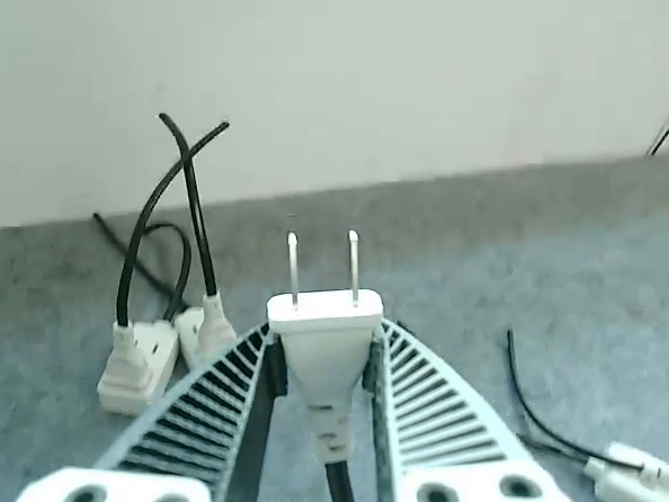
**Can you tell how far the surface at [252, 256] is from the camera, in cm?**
I'd estimate 38.0 cm.

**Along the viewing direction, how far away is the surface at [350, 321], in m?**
Maybe 0.120 m.

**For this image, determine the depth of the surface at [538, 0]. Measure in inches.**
Approximately 16.5 in.

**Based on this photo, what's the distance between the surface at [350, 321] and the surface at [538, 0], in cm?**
Just about 40.4 cm.

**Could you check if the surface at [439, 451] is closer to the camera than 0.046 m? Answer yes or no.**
No

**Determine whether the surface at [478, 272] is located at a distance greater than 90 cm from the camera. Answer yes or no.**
No

